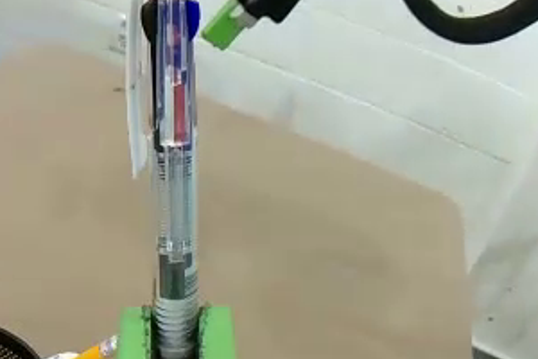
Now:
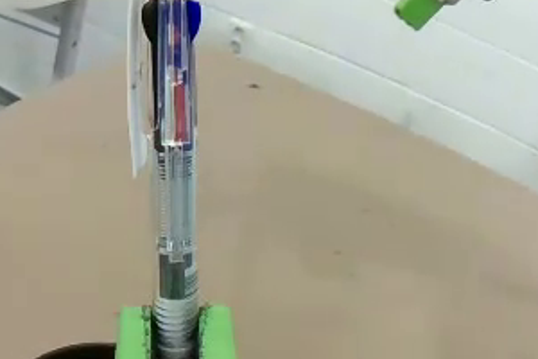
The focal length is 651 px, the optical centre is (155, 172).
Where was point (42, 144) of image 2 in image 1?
out of view
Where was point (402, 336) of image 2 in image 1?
[236, 306]
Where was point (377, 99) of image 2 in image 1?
[260, 84]
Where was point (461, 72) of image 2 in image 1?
[340, 54]
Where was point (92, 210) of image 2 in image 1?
out of view
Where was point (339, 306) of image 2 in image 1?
hidden
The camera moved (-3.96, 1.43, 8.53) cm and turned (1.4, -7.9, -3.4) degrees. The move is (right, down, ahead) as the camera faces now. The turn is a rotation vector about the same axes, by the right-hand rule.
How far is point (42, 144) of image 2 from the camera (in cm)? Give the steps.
In image 1: out of view, so can't triangulate
Depth: about 51.9 cm
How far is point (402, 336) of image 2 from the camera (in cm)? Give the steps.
In image 1: (236, 306)
Lens distortion: too large to triangulate
Depth: about 40.8 cm
